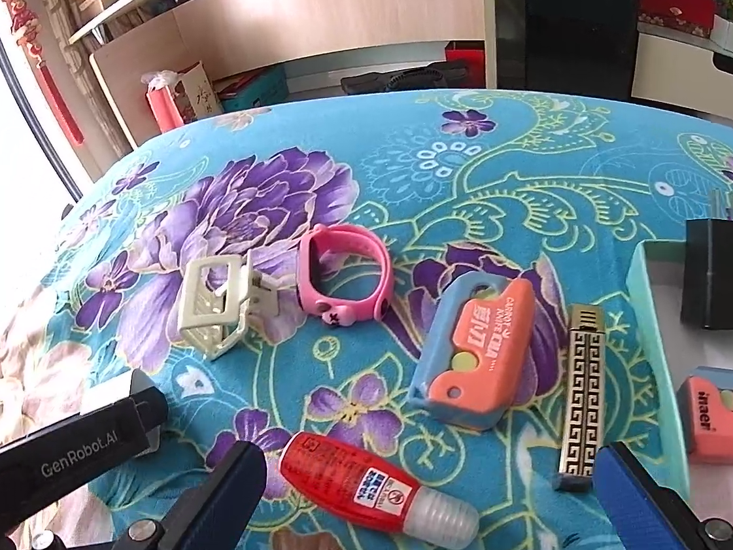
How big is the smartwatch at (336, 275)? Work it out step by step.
Actual size: about 4.8 cm
Endpoints: (297, 275), (392, 275)
Size in the image = 392 - 297 = 95 px
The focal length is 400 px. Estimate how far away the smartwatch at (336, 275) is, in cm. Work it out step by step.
Depth = focal length * actual size / size in the image = 400 * 4.8 / 95 = 20.2 cm
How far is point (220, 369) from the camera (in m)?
0.188
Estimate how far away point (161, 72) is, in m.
0.913
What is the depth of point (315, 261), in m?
0.210
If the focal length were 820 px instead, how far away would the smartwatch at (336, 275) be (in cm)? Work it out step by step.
Depth = focal length * actual size / size in the image = 820 * 4.8 / 95 = 41.4 cm
